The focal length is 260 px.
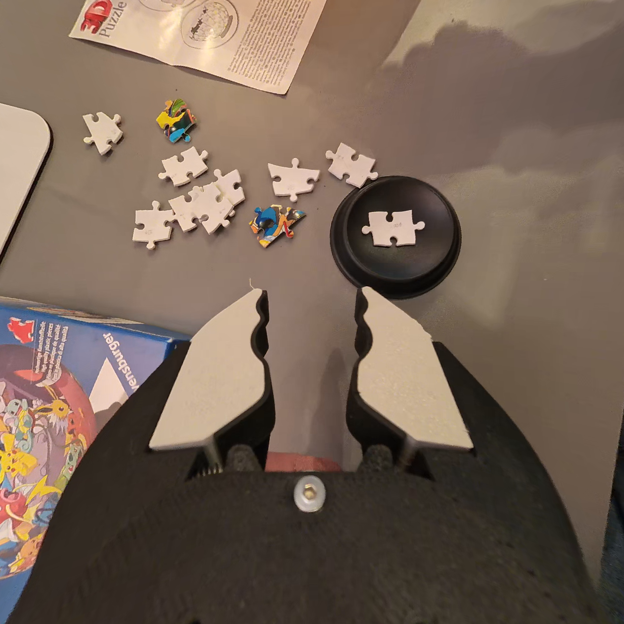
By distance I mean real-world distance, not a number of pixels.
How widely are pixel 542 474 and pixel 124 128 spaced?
0.321 m

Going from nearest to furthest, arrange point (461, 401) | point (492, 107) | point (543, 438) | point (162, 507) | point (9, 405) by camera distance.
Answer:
point (162, 507)
point (461, 401)
point (9, 405)
point (543, 438)
point (492, 107)

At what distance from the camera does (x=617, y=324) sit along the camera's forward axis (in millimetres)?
170

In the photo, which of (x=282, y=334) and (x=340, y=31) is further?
(x=340, y=31)

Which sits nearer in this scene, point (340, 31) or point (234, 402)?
point (234, 402)

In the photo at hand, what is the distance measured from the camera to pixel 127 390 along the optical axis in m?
0.140

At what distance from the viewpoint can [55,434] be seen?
5.52 inches

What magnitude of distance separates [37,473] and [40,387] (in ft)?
0.146

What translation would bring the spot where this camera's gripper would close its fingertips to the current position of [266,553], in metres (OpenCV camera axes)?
(-0.008, 0.049, -0.101)

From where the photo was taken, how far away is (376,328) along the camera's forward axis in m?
0.097

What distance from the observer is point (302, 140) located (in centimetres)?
20.4

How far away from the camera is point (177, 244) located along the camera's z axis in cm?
20.1

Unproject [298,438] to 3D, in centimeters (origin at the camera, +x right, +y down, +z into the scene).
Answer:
(-0.9, 8.5, 17.7)

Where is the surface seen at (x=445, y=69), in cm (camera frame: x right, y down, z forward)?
(10.3, -18.7, 20.2)

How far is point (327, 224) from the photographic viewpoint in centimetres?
19.4

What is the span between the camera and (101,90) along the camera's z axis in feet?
0.734

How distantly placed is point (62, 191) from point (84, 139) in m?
0.047

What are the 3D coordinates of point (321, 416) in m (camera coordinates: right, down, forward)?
(0.007, 0.071, 0.177)

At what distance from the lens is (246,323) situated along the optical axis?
0.100 m

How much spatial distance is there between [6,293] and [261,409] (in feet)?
0.884

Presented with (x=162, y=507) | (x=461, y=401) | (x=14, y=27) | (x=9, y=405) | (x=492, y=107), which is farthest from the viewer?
(x=14, y=27)

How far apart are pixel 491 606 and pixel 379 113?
25.7 cm

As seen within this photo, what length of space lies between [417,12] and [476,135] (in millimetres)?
116

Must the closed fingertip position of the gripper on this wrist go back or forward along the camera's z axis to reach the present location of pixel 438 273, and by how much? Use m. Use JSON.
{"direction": "forward", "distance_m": 0.034}

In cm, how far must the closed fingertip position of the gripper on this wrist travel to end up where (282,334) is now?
5.5

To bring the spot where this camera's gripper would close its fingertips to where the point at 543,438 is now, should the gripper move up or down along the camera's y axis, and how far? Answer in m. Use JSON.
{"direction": "down", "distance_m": 0.090}

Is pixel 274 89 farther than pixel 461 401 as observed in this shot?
Yes
